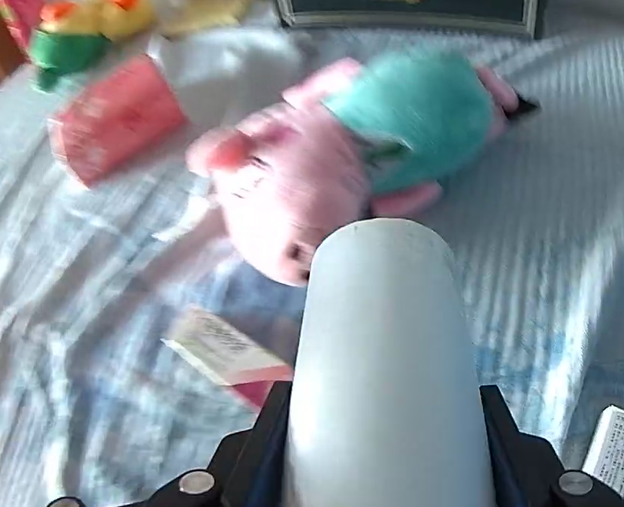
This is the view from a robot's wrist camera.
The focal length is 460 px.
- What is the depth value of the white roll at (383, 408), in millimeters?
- 85 mm
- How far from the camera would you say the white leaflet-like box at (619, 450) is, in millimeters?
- 162 mm
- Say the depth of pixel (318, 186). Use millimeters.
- 217 mm
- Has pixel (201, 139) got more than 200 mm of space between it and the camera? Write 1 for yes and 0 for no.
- 1
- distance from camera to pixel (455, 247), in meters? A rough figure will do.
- 0.26 m
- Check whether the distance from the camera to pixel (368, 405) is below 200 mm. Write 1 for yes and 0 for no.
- 1
